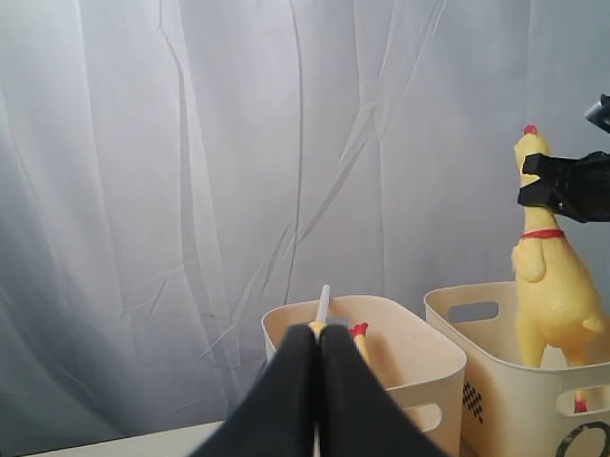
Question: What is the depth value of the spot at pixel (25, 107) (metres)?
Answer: 0.731 metres

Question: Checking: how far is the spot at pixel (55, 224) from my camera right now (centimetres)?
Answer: 77.8 centimetres

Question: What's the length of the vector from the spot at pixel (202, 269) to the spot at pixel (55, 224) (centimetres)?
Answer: 21.1 centimetres

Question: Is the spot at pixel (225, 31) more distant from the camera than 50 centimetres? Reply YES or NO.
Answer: YES

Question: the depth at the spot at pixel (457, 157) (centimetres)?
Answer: 85.0 centimetres

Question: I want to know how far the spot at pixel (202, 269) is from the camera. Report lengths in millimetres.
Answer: 823 millimetres

